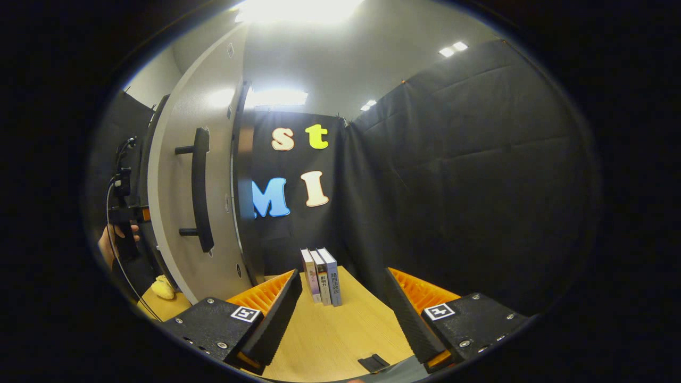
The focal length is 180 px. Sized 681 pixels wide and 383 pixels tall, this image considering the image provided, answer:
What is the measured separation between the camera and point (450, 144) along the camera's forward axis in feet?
1.801

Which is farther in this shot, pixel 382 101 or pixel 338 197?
pixel 338 197

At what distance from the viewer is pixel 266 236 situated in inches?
40.59

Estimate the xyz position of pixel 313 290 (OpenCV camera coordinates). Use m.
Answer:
(-0.104, 0.407, 0.543)

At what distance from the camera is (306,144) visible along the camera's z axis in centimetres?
130.3

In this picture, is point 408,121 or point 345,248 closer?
point 408,121

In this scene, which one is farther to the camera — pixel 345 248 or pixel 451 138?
pixel 345 248

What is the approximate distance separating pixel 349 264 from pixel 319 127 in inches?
51.53

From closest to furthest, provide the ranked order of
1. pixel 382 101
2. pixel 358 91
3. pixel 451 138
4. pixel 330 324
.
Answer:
pixel 330 324 → pixel 451 138 → pixel 382 101 → pixel 358 91

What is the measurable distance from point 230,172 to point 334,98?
3.008m

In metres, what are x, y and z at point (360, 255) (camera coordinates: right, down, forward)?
(0.128, 0.457, 1.066)

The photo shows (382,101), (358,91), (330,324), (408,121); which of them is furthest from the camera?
(358,91)

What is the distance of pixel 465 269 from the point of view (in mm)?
484

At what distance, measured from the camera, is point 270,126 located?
1190 mm

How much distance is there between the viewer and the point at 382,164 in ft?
3.232

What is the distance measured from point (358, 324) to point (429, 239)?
1.667ft

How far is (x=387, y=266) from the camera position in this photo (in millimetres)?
940

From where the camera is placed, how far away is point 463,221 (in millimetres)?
523

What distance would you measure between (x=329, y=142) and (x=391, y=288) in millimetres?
1415

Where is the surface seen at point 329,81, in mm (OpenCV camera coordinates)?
(-184, -2032, 2137)

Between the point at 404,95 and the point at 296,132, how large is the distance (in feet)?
2.947

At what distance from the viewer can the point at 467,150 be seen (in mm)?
479

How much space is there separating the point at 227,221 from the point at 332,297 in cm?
47.1
